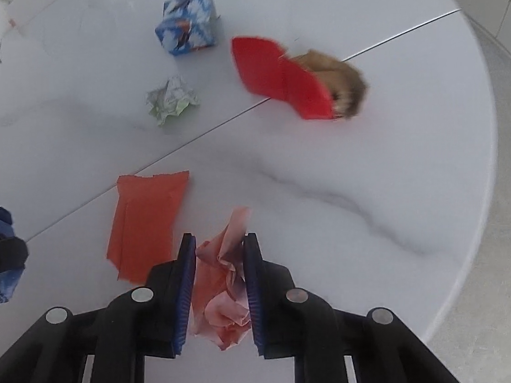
Which side edge, left or right, could the flat orange wrapper reach only after the longer sideways trip? Answer in JSON. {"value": "right"}
Is the flat orange wrapper lost if only the left half of the frame is kept? Answer in JSON. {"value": "no"}
Turning the picture 90 degrees clockwise into portrait, which half would hold the white paper ball, the bottom or top? Answer in JSON. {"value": "top"}
